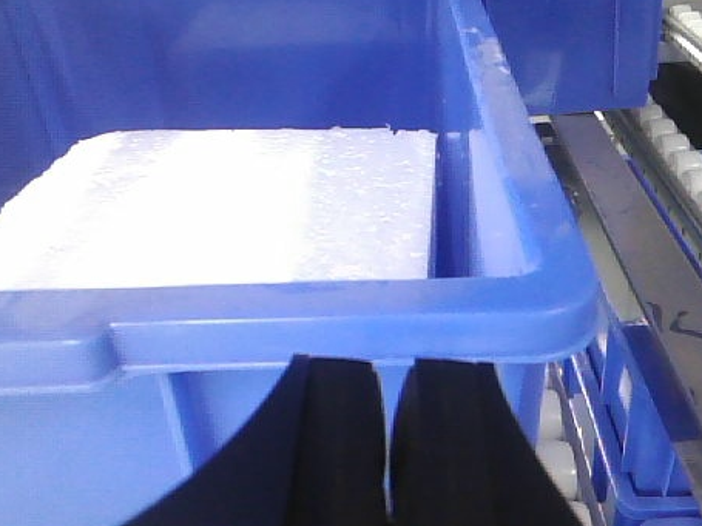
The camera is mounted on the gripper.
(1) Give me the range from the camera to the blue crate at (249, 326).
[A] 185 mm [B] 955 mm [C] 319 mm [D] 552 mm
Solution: [A] 185 mm
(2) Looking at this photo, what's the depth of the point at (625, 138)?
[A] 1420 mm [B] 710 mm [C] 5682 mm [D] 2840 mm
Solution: [B] 710 mm
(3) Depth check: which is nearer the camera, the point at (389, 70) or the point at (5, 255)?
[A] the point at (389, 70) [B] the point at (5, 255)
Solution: [B] the point at (5, 255)
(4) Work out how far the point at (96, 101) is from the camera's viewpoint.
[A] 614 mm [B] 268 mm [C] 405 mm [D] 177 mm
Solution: [A] 614 mm
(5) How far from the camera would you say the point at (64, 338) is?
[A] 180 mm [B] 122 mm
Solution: [A] 180 mm
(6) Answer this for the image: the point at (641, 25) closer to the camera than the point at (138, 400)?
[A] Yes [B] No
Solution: [B] No
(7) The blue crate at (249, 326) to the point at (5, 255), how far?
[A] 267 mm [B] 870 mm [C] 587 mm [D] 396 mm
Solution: [A] 267 mm
